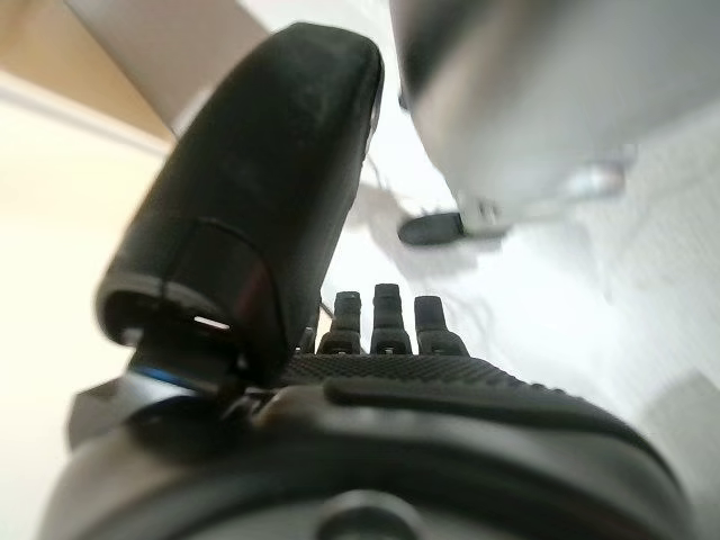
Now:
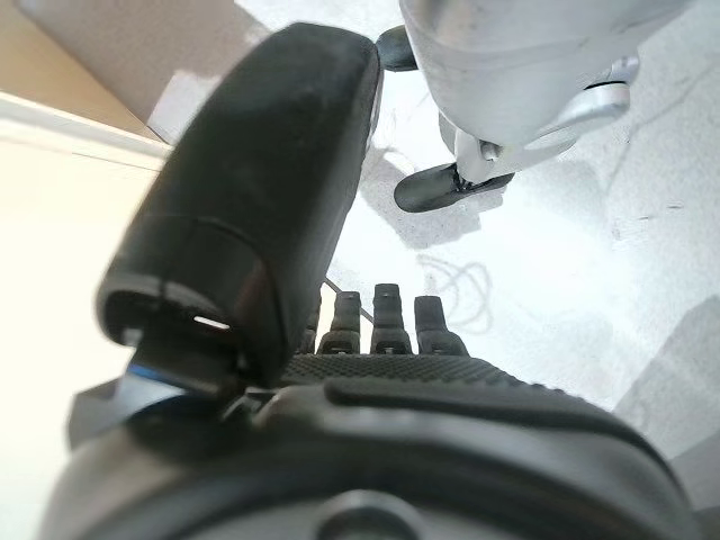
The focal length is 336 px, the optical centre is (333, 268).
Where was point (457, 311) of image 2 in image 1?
hidden
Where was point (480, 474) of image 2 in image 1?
on the gripper
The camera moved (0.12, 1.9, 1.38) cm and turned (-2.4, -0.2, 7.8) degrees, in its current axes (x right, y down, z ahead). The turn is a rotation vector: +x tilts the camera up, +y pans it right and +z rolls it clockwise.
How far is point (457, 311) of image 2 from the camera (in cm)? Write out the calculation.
Same point in image 1: hidden, so can't triangulate
Depth by eye ≈ 67.5 cm
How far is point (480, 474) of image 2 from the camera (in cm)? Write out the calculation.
Same point in image 1: it moves with the camera, so can't triangulate
Depth by eye ≈ 5.1 cm
